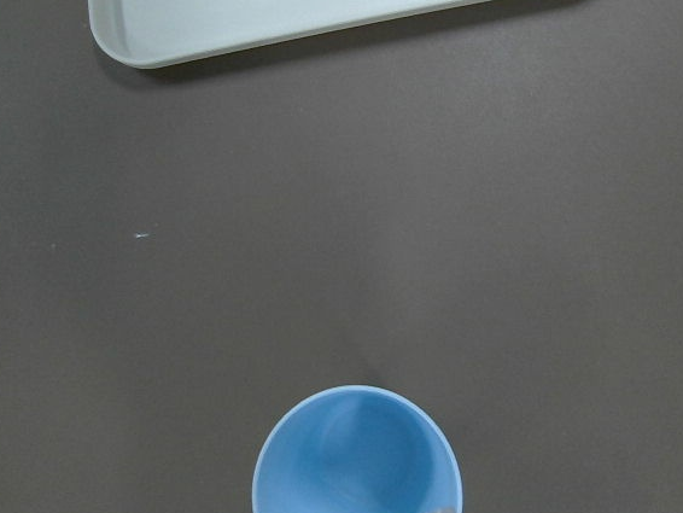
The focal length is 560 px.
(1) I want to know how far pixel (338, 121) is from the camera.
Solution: Approximately 31.0 centimeters.
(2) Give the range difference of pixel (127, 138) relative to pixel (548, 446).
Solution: It's 5.0 centimeters deeper.
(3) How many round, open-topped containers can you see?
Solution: Just one
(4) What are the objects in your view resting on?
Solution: A dark grey surface
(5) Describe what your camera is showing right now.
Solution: A dark grey surface seen from above, with a light blue cup at the bottom edge and part of a pale tray at the top.
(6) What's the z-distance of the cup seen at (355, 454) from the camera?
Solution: Approximately 27.3 centimeters.
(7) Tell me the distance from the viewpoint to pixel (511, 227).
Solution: The camera is 29.1 centimeters from pixel (511, 227).
